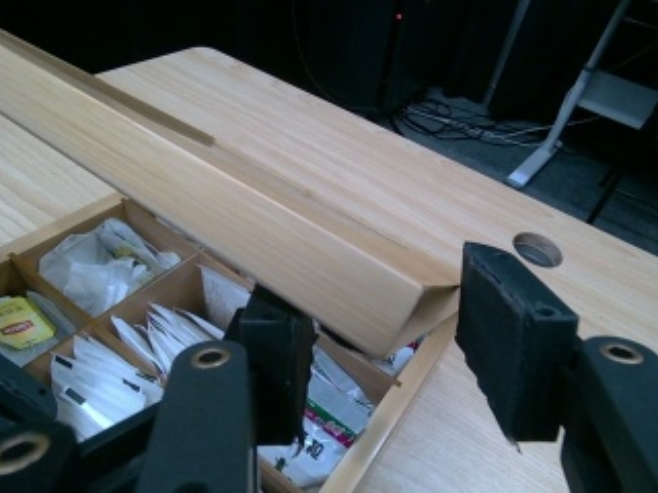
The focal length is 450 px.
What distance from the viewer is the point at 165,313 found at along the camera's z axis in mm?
246

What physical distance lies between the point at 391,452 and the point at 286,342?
233mm

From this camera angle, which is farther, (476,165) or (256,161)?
(476,165)

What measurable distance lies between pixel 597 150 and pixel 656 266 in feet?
6.072

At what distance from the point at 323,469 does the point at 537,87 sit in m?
2.283

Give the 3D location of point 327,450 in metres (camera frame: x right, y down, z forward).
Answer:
(0.000, 0.089, 0.194)

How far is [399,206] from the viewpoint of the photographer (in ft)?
1.475

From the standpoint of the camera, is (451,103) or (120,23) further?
(451,103)

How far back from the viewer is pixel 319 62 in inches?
70.39

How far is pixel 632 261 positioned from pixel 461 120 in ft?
5.853

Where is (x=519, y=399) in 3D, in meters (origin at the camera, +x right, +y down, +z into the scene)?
(0.031, 0.025, 0.072)

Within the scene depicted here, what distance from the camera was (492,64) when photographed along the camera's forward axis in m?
2.105

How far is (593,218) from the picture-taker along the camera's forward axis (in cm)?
144.9

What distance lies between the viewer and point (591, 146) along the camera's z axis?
2.001m

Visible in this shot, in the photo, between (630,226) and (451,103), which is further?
(451,103)

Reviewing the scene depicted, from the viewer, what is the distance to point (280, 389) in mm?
74

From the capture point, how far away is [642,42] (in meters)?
1.707
